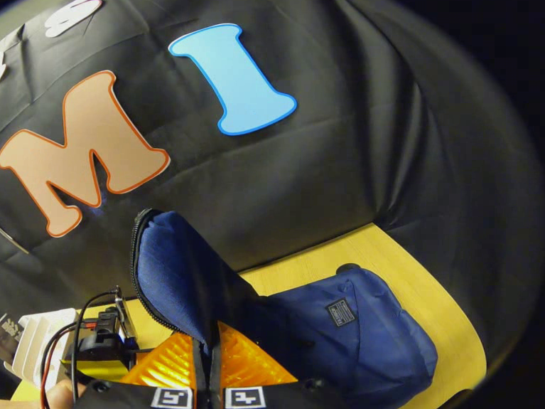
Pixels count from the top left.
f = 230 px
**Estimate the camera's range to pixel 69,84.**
It's about 25 cm away.

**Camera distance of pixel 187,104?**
It's 35 cm away.

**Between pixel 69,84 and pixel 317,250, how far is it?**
The distance is about 70 cm.

